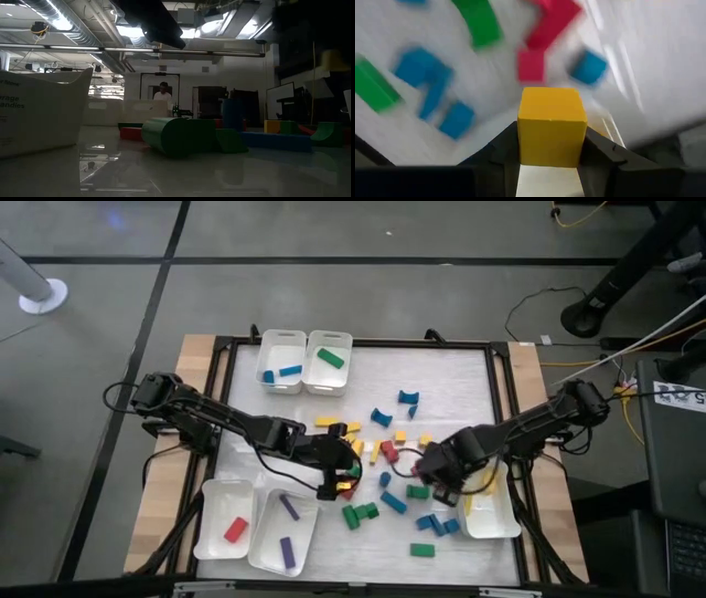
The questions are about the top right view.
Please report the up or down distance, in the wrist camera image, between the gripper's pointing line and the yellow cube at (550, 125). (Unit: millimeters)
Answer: up 18 millimetres
